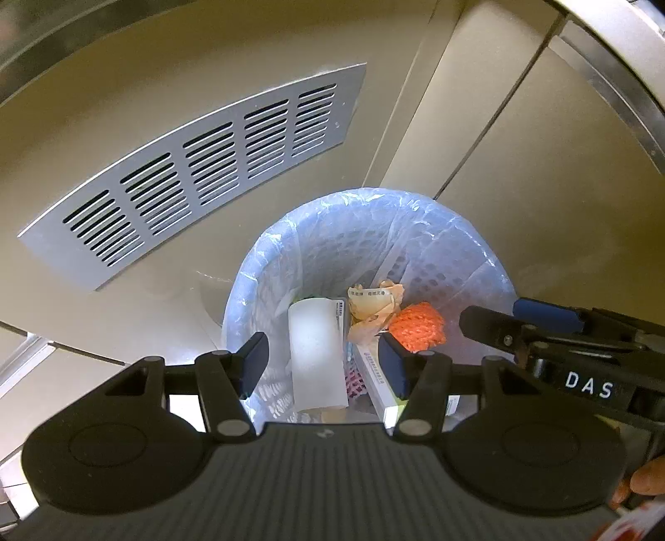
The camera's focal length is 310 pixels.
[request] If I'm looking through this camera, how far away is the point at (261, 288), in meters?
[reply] roughly 0.220 meters
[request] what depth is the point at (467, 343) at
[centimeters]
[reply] roughly 27.6 centimeters
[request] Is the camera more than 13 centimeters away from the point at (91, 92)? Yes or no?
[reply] no
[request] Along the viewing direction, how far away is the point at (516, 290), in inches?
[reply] roughly 12.0 inches
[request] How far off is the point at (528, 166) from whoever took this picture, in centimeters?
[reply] roughly 22.0 centimeters
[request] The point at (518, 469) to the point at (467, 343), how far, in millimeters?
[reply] roughly 259 millimeters
